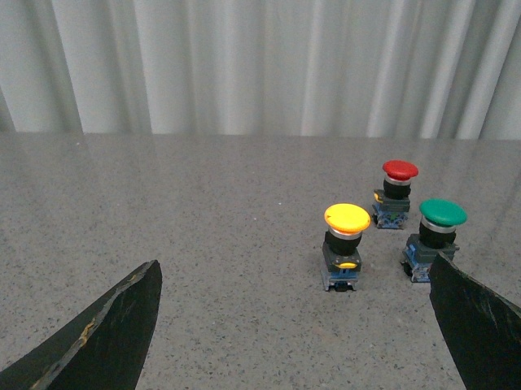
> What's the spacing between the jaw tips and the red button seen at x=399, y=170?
Roughly 11.7 inches.
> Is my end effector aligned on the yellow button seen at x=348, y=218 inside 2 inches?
no
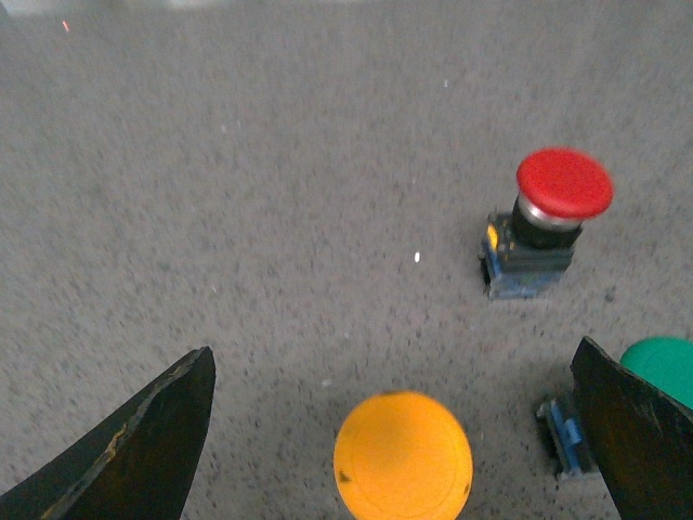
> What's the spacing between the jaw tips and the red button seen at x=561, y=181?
Roughly 4.7 inches.
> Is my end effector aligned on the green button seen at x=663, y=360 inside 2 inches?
no
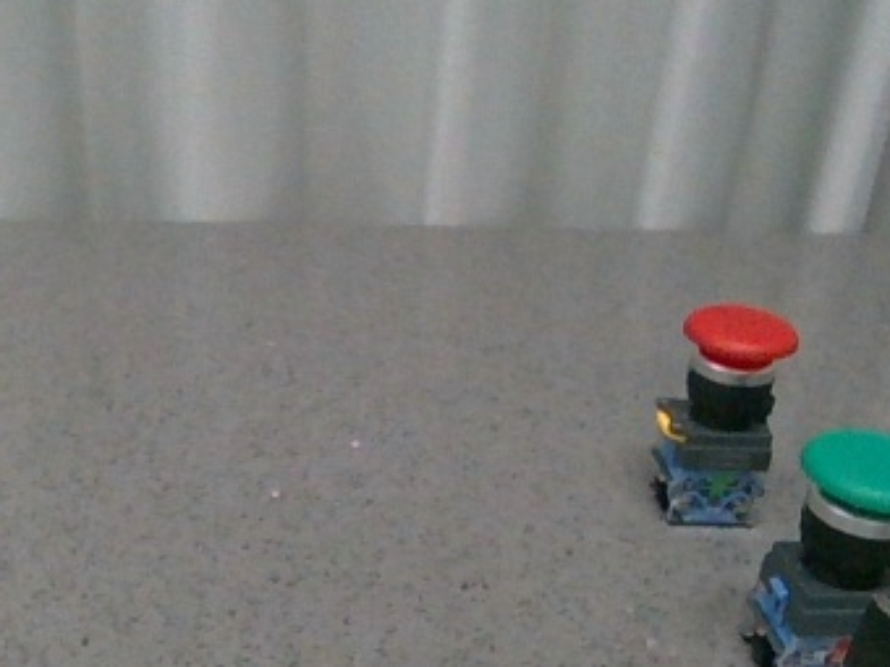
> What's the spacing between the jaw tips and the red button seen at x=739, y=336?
Roughly 11.6 inches.
